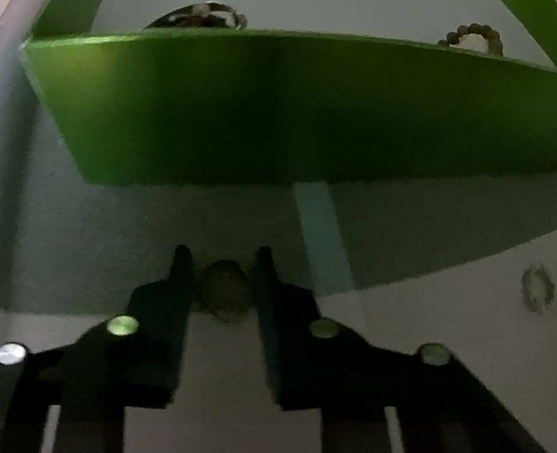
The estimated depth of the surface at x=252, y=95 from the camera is 4.1 inches.
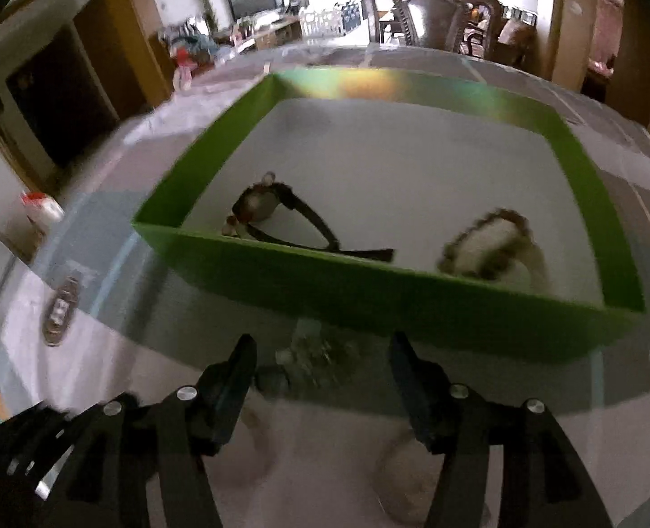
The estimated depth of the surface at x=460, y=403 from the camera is 2.7 inches.
